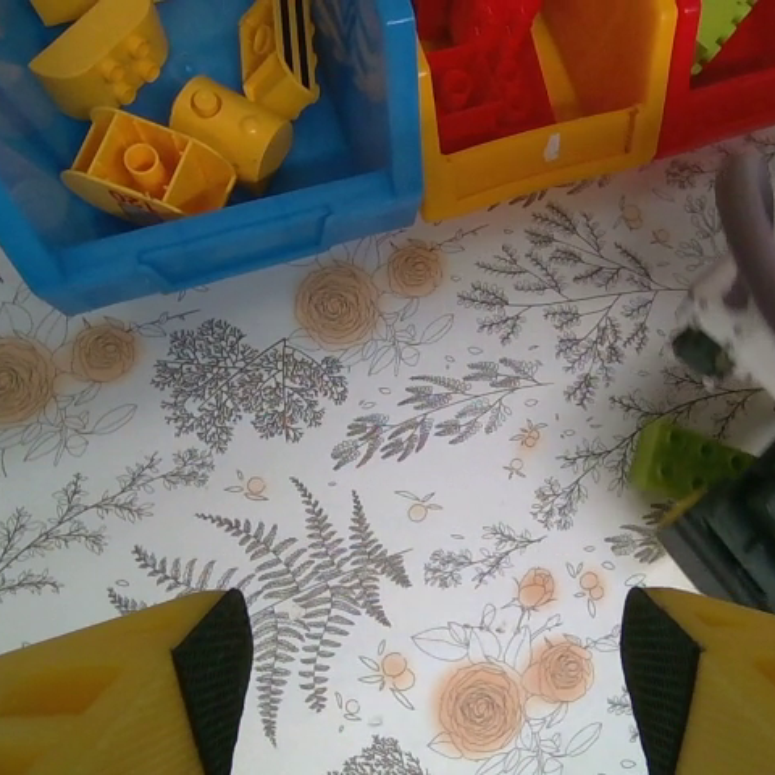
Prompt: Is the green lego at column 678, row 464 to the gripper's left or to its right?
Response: right

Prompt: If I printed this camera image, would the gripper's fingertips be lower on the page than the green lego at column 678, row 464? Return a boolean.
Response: true

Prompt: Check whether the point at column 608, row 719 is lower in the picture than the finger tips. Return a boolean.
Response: true

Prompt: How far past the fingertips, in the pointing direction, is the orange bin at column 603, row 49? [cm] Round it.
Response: roughly 27 centimetres

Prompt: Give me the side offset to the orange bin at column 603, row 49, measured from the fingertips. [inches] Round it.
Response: right 3 inches

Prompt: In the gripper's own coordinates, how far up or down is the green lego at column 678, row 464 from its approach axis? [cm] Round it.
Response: down 9 centimetres

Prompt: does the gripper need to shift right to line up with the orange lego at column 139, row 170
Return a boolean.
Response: false

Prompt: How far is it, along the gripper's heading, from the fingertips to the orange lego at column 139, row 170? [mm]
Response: roughly 198 millimetres

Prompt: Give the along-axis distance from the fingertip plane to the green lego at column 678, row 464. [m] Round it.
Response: roughly 0.18 metres

